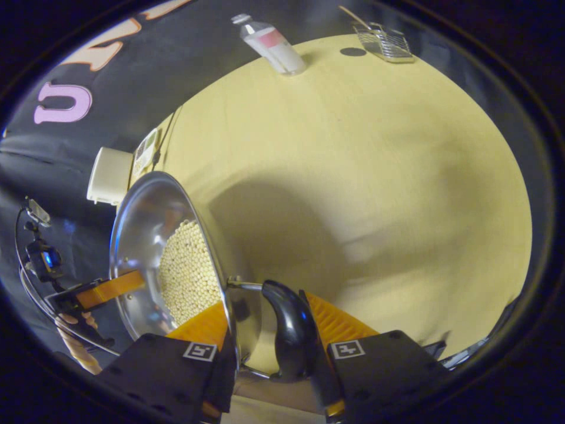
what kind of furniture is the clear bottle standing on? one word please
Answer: table
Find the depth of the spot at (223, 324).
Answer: Its depth is about 0.09 m.
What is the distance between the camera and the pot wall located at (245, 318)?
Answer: 0.10 m from the camera.
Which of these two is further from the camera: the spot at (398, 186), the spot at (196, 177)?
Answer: The spot at (196, 177), I'd say.
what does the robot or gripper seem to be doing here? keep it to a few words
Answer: tilting a pan of small pale beads or beans
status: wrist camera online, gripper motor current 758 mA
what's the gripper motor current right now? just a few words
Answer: 758 mA
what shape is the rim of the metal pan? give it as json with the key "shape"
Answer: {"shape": "round"}
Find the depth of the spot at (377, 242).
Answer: Roughly 0.15 m from the viewpoint.
